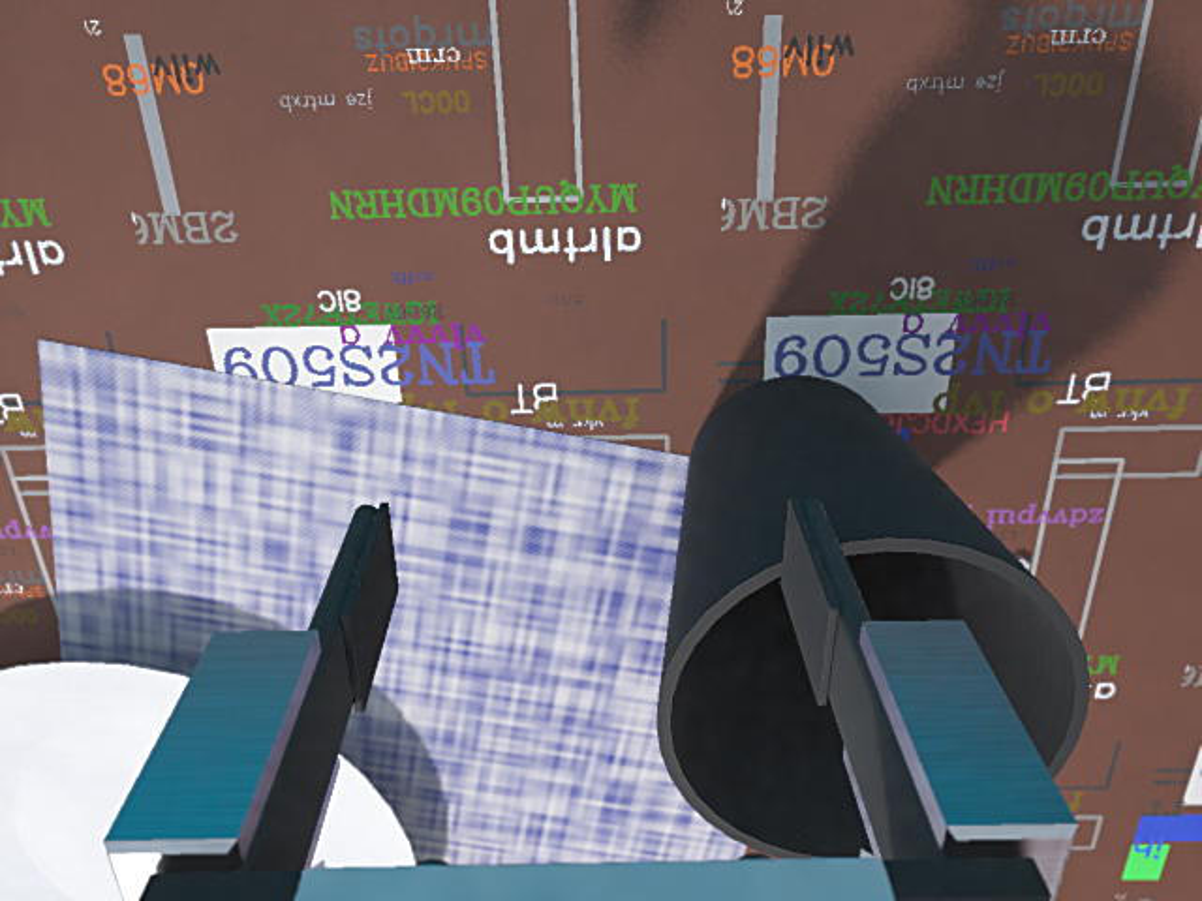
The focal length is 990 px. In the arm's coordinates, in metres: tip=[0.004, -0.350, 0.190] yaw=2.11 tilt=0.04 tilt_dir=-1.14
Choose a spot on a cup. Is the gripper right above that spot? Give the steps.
Cup: pixel (752, 663)
Where the gripper would land: (601, 331)
Error right in the picture ≈ 0.042 m
Error up in the picture ≈ -0.078 m
Picture right, in the arm's axes = (cos(yaw), sin(yaw)) = (cos(2.11), sin(2.11)) = (-0.513, 0.858)
Picture up, in the arm's axes = (-sin(yaw), cos(yaw)) = (-0.858, -0.513)
Move = error right · picture right + error up · picture up = 0.042 · (-0.513, 0.858) + (-0.078) · (-0.858, -0.513) = (0.045, 0.076) m
Goal = tip + move = (0.004, -0.350) + (0.045, 0.076) = (0.049, -0.274) m
Distance to move = √(0.045² + 0.076²) = 0.088 m
Lined up (within 0.02 m)? 0.088 ≥ 0.02, so no
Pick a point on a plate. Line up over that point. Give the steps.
Plate: pixel (91, 766)
Where the gripper would land: (601, 331)
Error right in the picture ≈ -0.191 m
Error up in the picture ≈ -0.170 m
Picture right, in the arm's axes = (cos(yaw), sin(yaw)) = (cos(2.11), sin(2.11)) = (-0.513, 0.858)
Picture up, in the arm's axes = (-sin(yaw), cos(yaw)) = (-0.858, -0.513)
Move = error right · picture right + error up · picture up = -0.191 · (-0.513, 0.858) + (-0.170) · (-0.858, -0.513) = (0.244, -0.077) m
Goal = tip + move = (0.004, -0.350) + (0.244, -0.077) = (0.248, -0.427) m
Distance to move = √(0.244² + (-0.077)²) = 0.256 m
Lined up before the move (within 0.02 m)? 0.256 ≥ 0.02, so no
